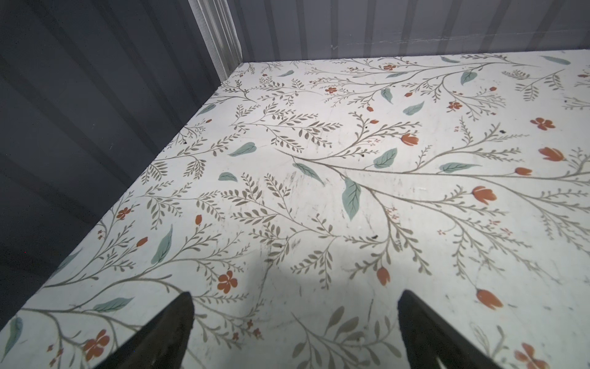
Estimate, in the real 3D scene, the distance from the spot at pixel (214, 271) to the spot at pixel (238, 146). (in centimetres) 13.4 cm
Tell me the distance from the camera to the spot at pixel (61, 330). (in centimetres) 14.7 cm
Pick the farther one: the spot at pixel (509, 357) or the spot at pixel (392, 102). the spot at pixel (392, 102)
